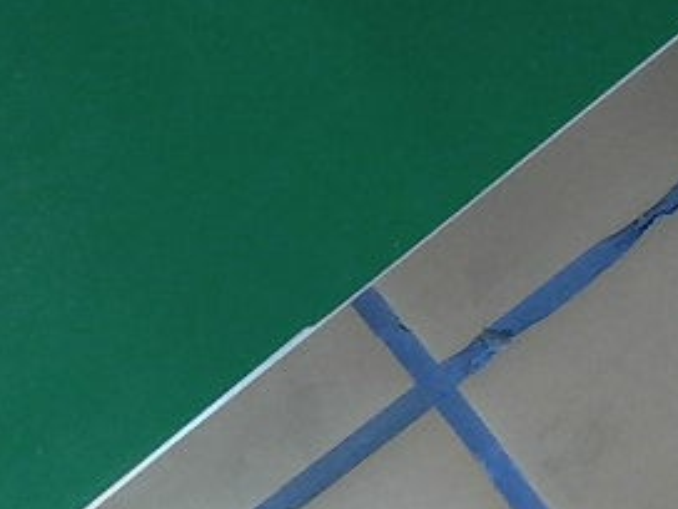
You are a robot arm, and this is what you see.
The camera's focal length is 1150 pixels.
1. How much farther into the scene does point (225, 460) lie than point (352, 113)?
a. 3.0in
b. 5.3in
a
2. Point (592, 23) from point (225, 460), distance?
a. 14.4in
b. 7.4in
b
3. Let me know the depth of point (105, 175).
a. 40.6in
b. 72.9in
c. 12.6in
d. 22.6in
c
